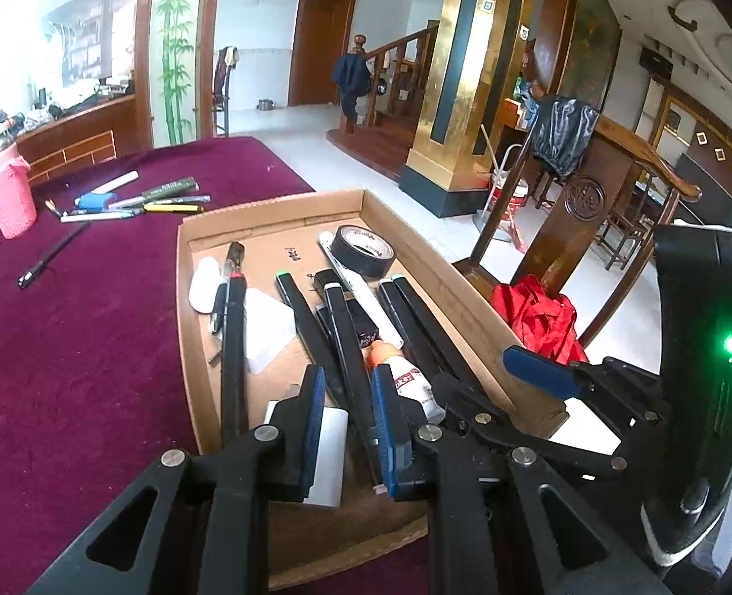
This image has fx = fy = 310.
Which one's nearer, point 294,222 or point 252,125? Reply in plain English. Looking at point 294,222 and point 252,125, the camera sits closer to point 294,222.
dist point 200,85 to point 252,125 in centimetres? Reply in plain English. Point 200,85 and point 252,125 are 265.6 centimetres apart.
i need the depth for point 373,494
[centimetres] Reply in plain English. In this image, the depth of point 373,494 is roughly 15.5 centimetres.
For point 277,321 and point 344,230, whose distance to the camera is larger? Reply in plain English. Of the pair point 277,321 and point 344,230, the one farther out is point 344,230.
Under 80 centimetres from the camera, point 362,213? Answer yes or no. Yes.
Report the depth value at point 200,85. [centimetres] Reply in plain English. Along the camera's viewing axis, point 200,85 is 86.9 centimetres out.
Now find how far point 277,321 is from point 344,230. [centimetres] Reply in plain English. In the real scene, point 344,230 and point 277,321 are separated by 11.3 centimetres, point to point.
